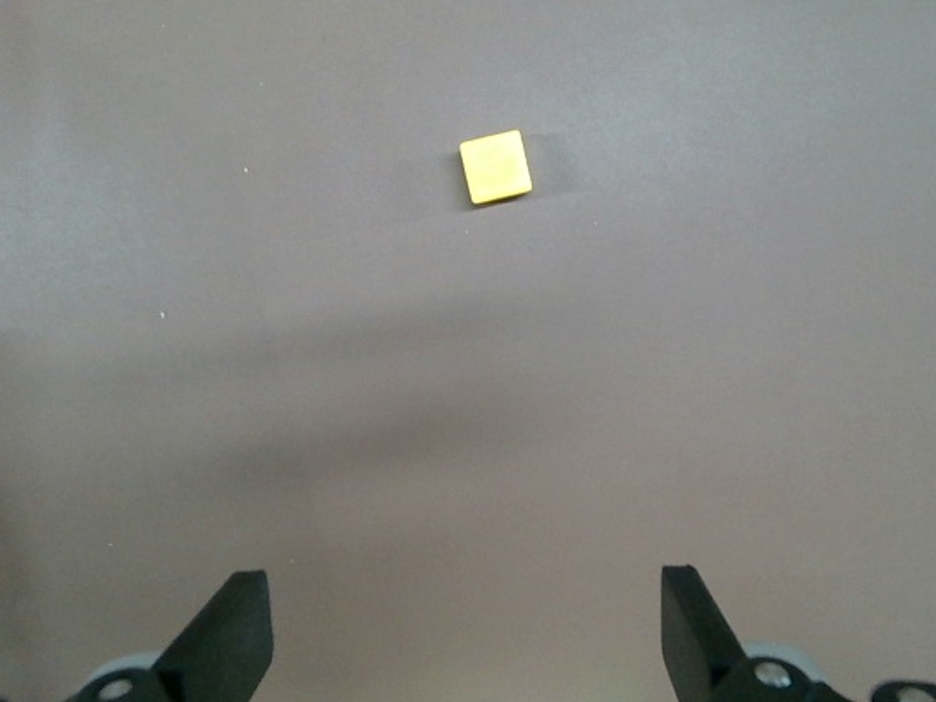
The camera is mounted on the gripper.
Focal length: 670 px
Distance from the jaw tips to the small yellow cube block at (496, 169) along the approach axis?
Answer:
It's 393 mm.
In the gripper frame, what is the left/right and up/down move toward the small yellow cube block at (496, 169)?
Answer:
Shift 3 mm right and 150 mm up.
